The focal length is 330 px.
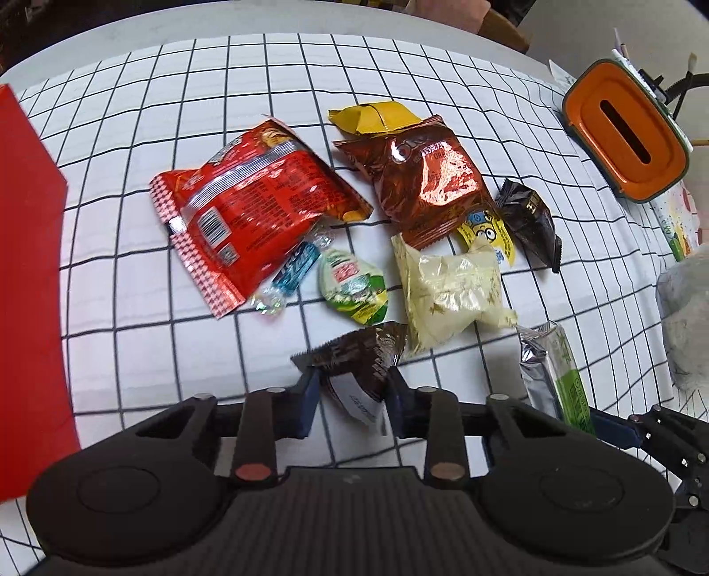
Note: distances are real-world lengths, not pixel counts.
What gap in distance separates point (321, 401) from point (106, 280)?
151 millimetres

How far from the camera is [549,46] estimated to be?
67.7 centimetres

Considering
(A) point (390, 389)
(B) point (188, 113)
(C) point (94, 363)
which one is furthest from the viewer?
(B) point (188, 113)

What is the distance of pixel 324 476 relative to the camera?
0.060m

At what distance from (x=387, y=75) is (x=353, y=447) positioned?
333 millimetres

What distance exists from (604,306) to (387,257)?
23.9cm

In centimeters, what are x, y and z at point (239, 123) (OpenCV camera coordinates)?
(-8.6, -13.3, 22.2)

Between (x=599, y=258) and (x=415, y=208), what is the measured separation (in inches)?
9.76

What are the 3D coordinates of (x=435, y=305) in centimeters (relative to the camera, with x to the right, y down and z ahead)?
(4.5, 0.5, 17.5)

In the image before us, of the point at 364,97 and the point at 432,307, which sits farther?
the point at 364,97

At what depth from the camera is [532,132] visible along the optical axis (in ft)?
1.066

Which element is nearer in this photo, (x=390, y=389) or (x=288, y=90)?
(x=390, y=389)

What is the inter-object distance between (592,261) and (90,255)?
1.424 feet

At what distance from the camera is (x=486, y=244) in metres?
0.196

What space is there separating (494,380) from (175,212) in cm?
23.2

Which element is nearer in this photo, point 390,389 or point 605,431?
point 390,389

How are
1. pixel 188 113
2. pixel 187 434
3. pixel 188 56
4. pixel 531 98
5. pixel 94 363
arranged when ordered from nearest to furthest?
1. pixel 187 434
2. pixel 94 363
3. pixel 188 113
4. pixel 188 56
5. pixel 531 98

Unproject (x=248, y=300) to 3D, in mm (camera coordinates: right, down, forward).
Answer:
(-59, 2, 184)

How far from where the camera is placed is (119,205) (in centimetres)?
17.9

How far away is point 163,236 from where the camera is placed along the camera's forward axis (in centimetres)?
18.2

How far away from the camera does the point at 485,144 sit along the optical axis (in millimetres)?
286

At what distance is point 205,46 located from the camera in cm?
24.7

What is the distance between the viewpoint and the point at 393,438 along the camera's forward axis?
179 mm
